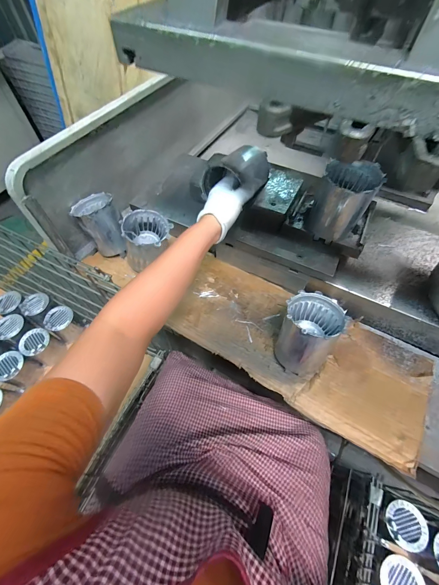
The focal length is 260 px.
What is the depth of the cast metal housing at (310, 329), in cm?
45.8
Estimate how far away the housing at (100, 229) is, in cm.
61.4
